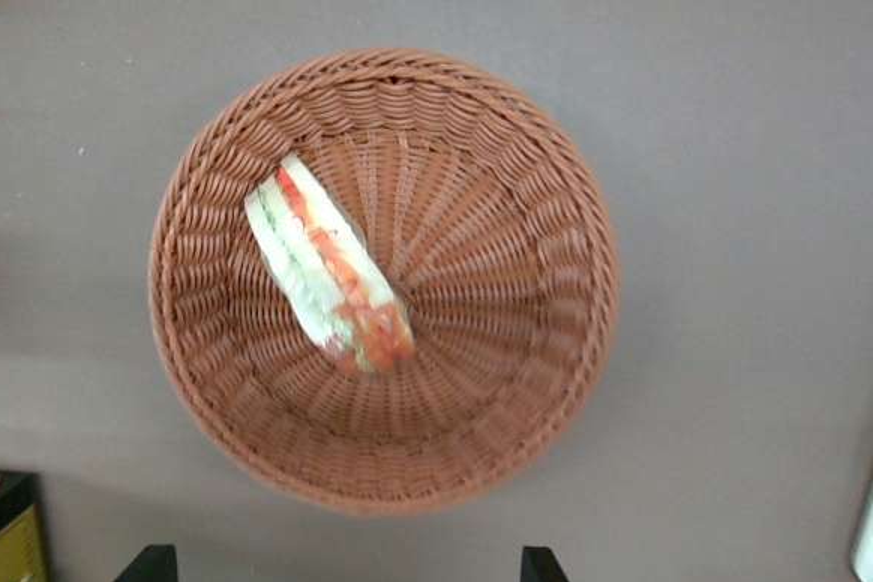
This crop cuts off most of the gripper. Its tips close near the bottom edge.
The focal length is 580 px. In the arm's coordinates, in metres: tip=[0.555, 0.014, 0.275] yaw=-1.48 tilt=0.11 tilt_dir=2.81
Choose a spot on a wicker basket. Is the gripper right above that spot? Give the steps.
Wicker basket: at (543, 302)
Going straight down, the gripper lands at: (388, 373)
Offset right in the picture ≈ 0.105 m
Offset up in the picture ≈ 0.031 m
Picture right, in the arm's axes = (cos(yaw), sin(yaw)) = (cos(-1.48), sin(-1.48)) = (0.091, -0.996)
Picture up, in the arm's axes = (-sin(yaw), cos(yaw)) = (0.996, 0.091)
Move = offset right × picture right + offset up × picture up = 0.105 × (0.091, -0.996) + 0.031 × (0.996, 0.091) = (0.040, -0.102) m
Target = tip + move = (0.555, 0.014) + (0.040, -0.102) = (0.595, -0.088) m
Length of the move = √(0.040² + (-0.102)²) = 0.110 m
Lined up (within 0.02 m)? 0.110 ≥ 0.02, so no
